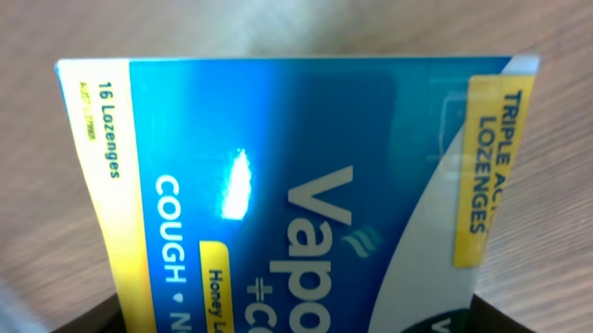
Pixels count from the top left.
camera depth of the surface at (522, 166):
14.8 cm
the surface at (587, 208) depth estimate:
15.3 cm
estimated depth of the surface at (63, 220):
18.6 cm
more distant of the surface at (347, 101) / the surface at (68, 142):
the surface at (68, 142)
